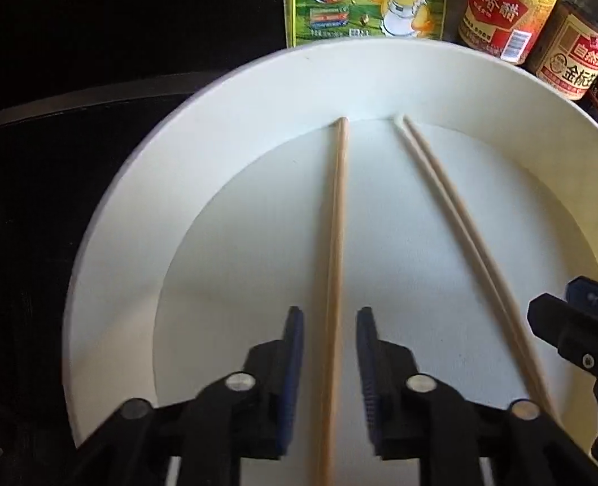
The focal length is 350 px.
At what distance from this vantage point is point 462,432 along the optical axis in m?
0.058

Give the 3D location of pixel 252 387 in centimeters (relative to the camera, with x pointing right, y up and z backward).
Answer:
(-1.2, -3.5, -7.8)

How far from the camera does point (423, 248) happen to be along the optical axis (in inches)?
6.63

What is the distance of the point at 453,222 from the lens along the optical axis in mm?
172

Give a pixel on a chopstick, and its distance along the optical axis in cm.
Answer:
(334, 247), 16.9 cm

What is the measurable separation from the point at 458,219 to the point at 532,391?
103 millimetres

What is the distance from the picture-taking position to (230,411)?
0.230 ft

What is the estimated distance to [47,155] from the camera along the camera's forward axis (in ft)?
0.779

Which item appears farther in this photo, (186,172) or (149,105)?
(149,105)

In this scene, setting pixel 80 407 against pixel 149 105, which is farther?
pixel 149 105

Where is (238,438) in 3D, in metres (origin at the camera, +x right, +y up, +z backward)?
(-0.014, -0.044, -0.068)

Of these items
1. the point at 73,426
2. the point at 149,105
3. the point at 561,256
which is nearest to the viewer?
the point at 73,426

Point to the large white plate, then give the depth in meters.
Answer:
(116, 247), 0.130 meters

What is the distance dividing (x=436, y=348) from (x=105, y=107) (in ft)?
0.999

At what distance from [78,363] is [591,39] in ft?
1.180

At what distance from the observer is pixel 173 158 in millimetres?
147

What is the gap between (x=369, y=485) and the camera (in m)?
0.127

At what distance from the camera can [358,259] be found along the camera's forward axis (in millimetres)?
168
